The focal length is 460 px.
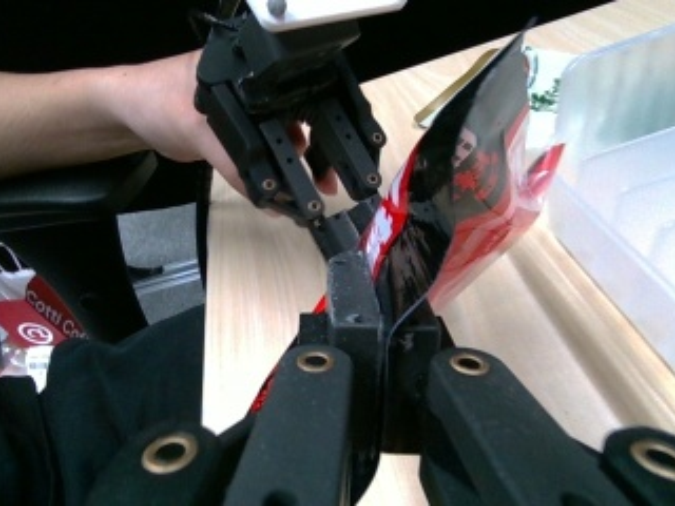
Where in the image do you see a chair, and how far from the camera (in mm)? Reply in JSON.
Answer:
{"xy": [1, 211], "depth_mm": 329}

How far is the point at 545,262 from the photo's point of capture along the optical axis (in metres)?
0.261

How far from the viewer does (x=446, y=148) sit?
8.3cm

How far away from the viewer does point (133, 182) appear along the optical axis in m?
0.336

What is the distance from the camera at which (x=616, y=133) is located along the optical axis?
257 mm

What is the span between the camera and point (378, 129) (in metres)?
0.232

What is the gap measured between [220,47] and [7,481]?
0.252m

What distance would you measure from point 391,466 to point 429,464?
5.65 inches

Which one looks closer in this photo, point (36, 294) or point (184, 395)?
point (184, 395)

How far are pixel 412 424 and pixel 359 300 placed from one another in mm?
23

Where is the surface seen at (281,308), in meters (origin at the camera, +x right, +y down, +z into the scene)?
(-0.035, 0.035, 0.282)

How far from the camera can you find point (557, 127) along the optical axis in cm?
24.5

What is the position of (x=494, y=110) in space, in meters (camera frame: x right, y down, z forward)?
(0.029, -0.026, 0.085)

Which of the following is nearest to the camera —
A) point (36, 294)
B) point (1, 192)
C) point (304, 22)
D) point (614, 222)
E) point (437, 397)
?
point (437, 397)

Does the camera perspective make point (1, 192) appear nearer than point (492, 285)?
No

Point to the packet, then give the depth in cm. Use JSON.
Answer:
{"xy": [465, 199], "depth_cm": 8.5}

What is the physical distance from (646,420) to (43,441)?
12.65 inches

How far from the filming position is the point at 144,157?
34.8 centimetres

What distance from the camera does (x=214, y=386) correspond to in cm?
25.2
